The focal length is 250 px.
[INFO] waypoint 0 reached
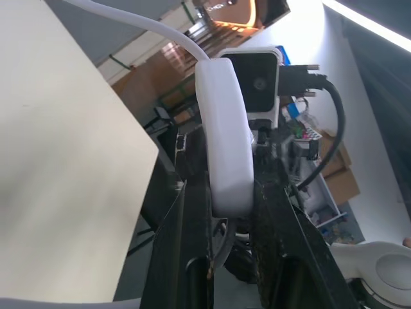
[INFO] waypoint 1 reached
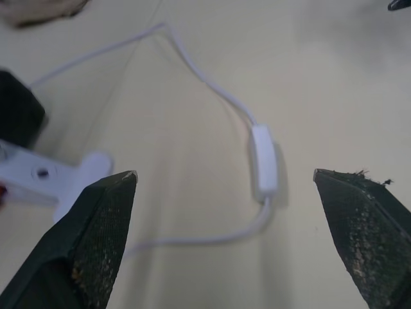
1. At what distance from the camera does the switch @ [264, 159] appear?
By my estimate, the switch @ [264, 159] is 19.9 centimeters from the camera.
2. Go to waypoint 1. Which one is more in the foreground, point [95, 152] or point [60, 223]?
Depth-wise, of point [95, 152] and point [60, 223], the nearer is point [60, 223].
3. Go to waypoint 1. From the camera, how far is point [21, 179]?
The distance from the camera to point [21, 179] comes out to 21.4 centimeters.
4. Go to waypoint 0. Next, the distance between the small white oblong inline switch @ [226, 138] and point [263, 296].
The 3D distance between the small white oblong inline switch @ [226, 138] and point [263, 296] comes to 4.8 centimeters.
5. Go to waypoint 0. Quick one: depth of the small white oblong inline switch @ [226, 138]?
By my estimate, the small white oblong inline switch @ [226, 138] is 8.2 centimeters from the camera.
